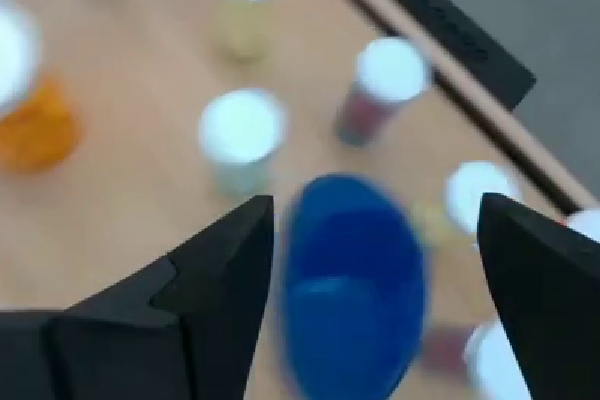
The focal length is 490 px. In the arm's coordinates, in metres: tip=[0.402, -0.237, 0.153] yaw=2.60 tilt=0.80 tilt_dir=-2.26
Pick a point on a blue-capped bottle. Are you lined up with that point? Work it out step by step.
Blue-capped bottle: pixel (354, 280)
Where the gripper would land, going straight down: (361, 235)
Gap right in the image ≈ -0.001 m
Gap up in the image ≈ -0.011 m
Image right, in the arm's axes = (cos(yaw), sin(yaw)) = (cos(2.60), sin(2.60)) = (-0.857, 0.516)
Image up, in the arm's axes = (-sin(yaw), cos(yaw)) = (-0.516, -0.857)
Move = gap right × image right + gap up × image up = -0.001 × (-0.857, 0.516) + (-0.011) × (-0.516, -0.857) = (0.007, 0.009) m
Goal = tip + move = (0.402, -0.237) + (0.007, 0.009) = (0.409, -0.228) m
Length of the move = √(0.007² + 0.009²) = 0.011 m
Lined up (within 0.02 m)? 0.011 < 0.02, so yes
